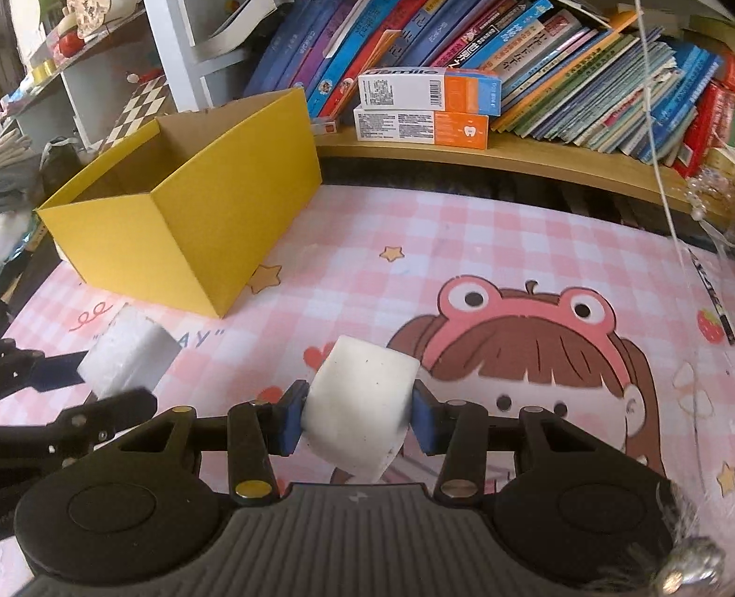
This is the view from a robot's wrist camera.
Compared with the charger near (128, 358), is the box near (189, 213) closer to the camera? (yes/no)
No.
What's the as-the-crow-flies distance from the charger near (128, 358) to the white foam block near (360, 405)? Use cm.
Looks like 11.2 cm.
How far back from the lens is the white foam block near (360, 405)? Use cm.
About 12.3 cm from the camera.
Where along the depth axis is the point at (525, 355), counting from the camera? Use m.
I'd estimate 0.208 m.
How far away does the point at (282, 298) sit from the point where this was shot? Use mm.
The depth is 266 mm.
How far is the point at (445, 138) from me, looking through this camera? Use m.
0.333 m from the camera.
